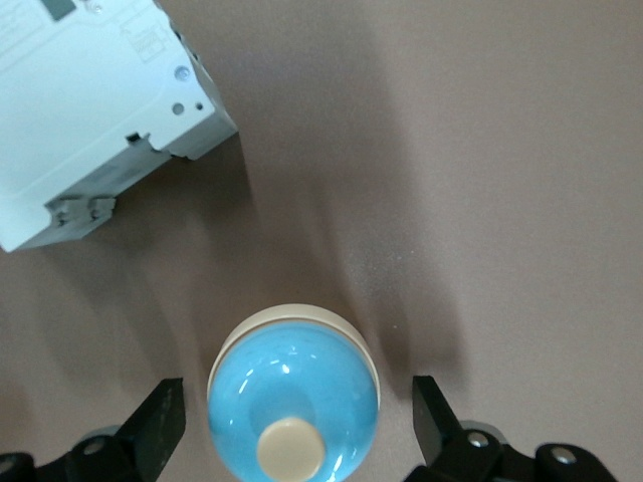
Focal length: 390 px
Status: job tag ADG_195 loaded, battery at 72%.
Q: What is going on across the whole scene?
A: Two black gripper fingers reach in from the bottom on either side of a glossy blue, dome-shaped object. A pale, boxy device with small holes is partly in view at the upper left. Both objects cast soft shadows on a plain greyish-brown surface.
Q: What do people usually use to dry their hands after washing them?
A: A towel
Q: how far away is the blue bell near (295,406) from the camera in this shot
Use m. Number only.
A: 0.118
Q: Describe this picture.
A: A shiny blue dome with a cream knob and rim sits between two black gripper fingers, with a pale boxy device at the upper left.
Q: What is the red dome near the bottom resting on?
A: The dome is blue, not red; it's on a plain greyish-brown surface.
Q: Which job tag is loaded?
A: The loaded job tag is ADG_195.
